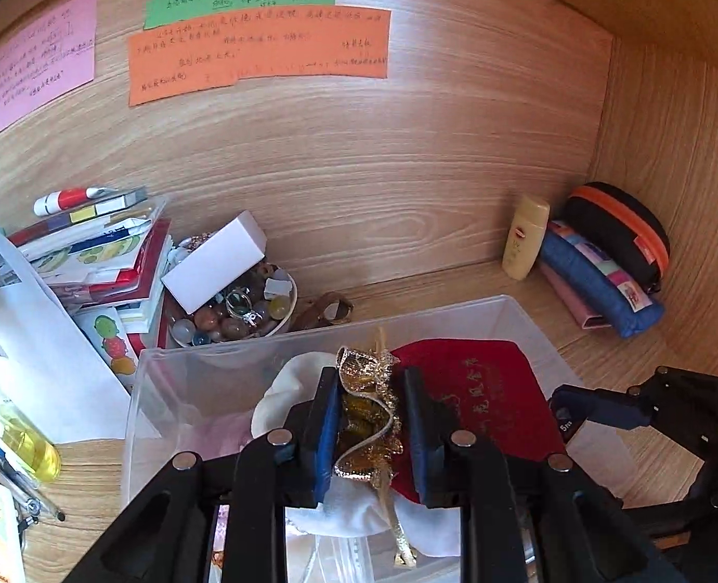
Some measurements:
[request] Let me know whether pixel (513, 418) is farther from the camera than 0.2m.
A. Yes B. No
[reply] B
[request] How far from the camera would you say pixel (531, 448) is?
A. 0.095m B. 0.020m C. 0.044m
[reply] A
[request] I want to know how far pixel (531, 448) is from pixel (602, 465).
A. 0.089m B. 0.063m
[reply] A
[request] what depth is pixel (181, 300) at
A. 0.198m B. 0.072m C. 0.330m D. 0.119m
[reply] A
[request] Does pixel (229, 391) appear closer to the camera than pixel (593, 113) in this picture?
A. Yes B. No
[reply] A
